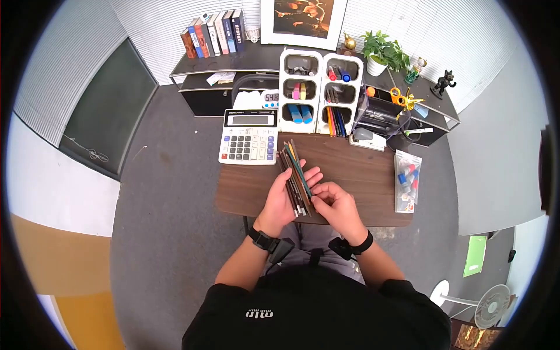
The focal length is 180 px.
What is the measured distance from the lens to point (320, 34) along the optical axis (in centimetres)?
87.7

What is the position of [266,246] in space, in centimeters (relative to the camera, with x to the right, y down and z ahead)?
(-2.9, 17.6, 38.4)

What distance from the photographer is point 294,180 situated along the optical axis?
431 mm

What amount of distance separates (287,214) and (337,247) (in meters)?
0.146

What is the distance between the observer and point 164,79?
1.462 m

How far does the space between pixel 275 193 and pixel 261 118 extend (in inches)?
8.99

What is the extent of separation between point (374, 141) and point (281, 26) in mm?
922

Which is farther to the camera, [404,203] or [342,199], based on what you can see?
[404,203]

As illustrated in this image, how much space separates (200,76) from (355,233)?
1314 mm

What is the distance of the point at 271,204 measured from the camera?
396mm

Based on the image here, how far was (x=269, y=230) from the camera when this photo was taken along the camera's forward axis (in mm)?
397

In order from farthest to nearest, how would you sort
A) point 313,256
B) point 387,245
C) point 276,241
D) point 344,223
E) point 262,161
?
point 387,245 → point 313,256 → point 262,161 → point 276,241 → point 344,223

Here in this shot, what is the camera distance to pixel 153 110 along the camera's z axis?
1.465 metres

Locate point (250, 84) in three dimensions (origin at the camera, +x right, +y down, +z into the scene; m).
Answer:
(-0.192, -0.554, 1.062)

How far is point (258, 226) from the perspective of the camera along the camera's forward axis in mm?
396

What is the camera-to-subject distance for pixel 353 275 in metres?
0.512

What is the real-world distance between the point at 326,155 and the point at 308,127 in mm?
91

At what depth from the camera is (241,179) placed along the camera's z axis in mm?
469

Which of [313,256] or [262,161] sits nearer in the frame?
[262,161]

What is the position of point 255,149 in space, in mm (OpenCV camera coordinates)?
(-64, -53, 476)

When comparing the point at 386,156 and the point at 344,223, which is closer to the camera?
the point at 344,223

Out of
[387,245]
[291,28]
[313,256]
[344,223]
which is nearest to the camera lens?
[344,223]

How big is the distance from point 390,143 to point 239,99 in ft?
1.690
